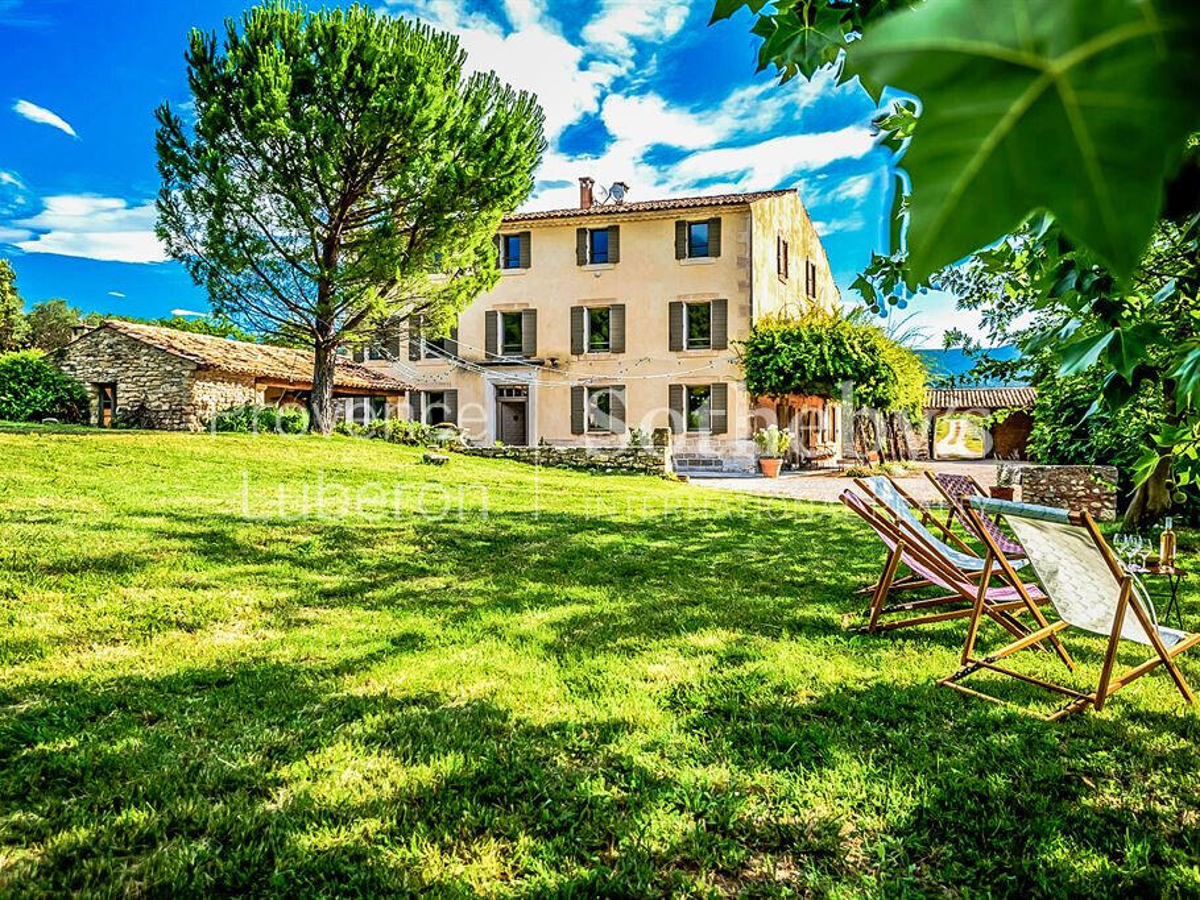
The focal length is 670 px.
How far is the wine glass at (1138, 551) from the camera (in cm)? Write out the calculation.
Endpoints: (1140, 536), (1137, 571)
True span ~ 30.4 cm
Span in pixels = sqrt((1140 - 1137)**2 + (571 - 536)**2) = 35 px
Depth = focal length * true span / span in pixels = 670 * 30.4 / 35 = 581.9 cm
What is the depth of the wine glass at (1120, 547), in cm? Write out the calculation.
Endpoints: (1124, 534), (1122, 566)
True span ~ 27.6 cm
Span in pixels = sqrt((1124 - 1122)**2 + (566 - 534)**2) = 32 px
Depth = focal length * true span / span in pixels = 670 * 27.6 / 32 = 577.9 cm
